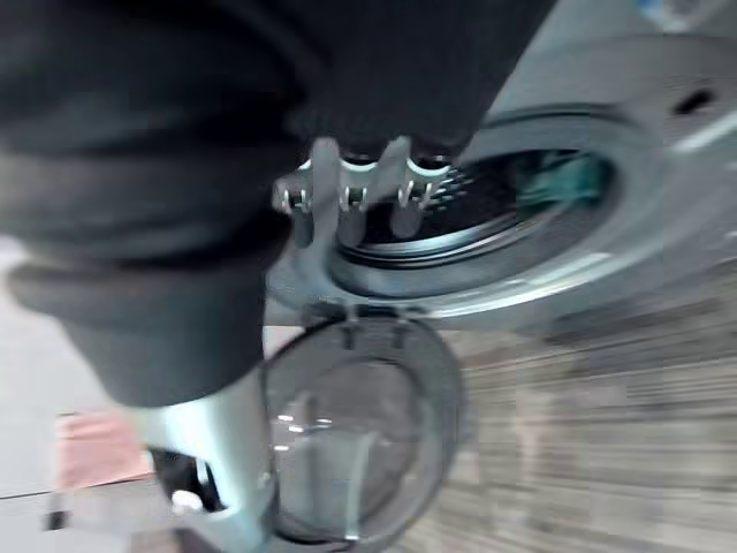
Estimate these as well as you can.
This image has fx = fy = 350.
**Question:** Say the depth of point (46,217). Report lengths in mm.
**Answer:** Close to 66 mm.

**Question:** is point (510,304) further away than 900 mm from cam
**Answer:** No

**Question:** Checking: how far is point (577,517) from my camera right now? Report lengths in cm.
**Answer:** Somewhere near 74.1 cm.

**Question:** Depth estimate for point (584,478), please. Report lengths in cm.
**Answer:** I'd say 73.0 cm.

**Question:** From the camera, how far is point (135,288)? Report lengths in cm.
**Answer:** 7.4 cm or so.

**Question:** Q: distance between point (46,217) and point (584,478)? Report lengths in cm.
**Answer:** Somewhere around 94.4 cm.

